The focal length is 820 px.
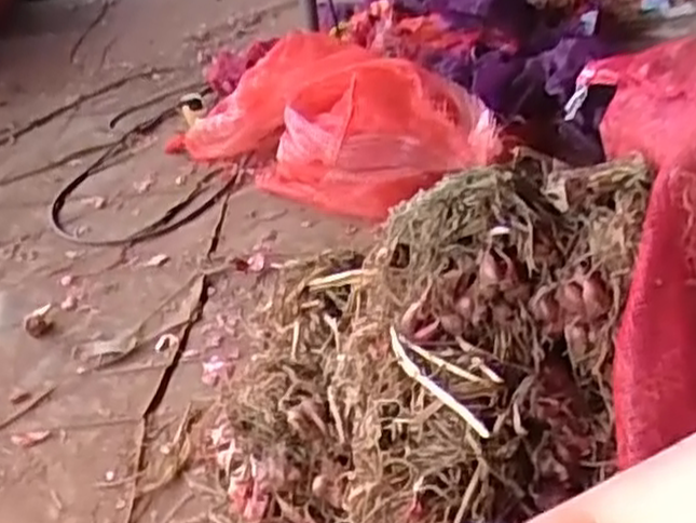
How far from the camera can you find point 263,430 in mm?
994

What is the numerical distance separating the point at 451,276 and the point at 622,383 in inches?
8.22

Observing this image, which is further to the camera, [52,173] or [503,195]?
[52,173]

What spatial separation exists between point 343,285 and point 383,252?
163 mm

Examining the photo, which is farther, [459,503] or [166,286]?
[166,286]

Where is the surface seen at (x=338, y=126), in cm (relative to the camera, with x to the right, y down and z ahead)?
(-2.0, -27.0, 164.7)

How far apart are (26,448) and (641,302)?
0.818 m

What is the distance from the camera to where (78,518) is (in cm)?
101.1

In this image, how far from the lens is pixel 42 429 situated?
45.27 inches

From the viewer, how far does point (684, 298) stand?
0.869 meters

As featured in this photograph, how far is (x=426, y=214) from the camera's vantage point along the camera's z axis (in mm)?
947

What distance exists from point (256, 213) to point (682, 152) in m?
0.876

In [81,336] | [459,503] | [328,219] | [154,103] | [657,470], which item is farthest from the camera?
[154,103]

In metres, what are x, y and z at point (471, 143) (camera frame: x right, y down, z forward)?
(0.234, -0.225, 1.574)

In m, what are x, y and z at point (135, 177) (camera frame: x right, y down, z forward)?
(-0.480, -0.189, 1.830)

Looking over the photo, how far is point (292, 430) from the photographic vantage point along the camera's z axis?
0.984 metres

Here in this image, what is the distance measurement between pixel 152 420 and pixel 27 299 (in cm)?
42.8

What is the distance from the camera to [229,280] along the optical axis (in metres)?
1.451

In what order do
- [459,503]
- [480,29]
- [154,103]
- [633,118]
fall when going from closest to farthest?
[459,503], [633,118], [480,29], [154,103]

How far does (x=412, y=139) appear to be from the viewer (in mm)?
1597

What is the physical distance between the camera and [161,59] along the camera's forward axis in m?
2.559

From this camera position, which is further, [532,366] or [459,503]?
[532,366]

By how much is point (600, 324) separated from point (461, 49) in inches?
51.68
